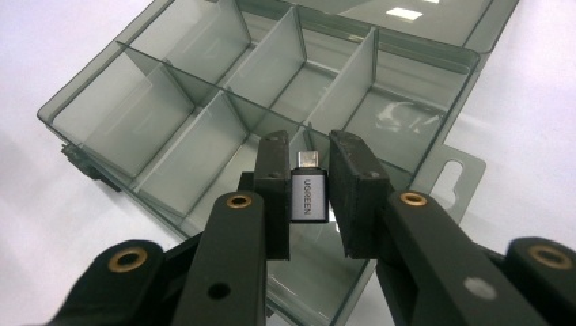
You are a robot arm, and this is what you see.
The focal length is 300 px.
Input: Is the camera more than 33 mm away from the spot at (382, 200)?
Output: Yes
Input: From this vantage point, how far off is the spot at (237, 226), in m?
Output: Depth: 0.064 m.
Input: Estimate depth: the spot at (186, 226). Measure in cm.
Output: The spot at (186, 226) sits about 16.1 cm away.
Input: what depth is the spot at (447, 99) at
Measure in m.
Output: 0.163 m.
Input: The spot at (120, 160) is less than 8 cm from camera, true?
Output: No
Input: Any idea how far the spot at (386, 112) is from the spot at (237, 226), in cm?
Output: I get 13.1 cm.
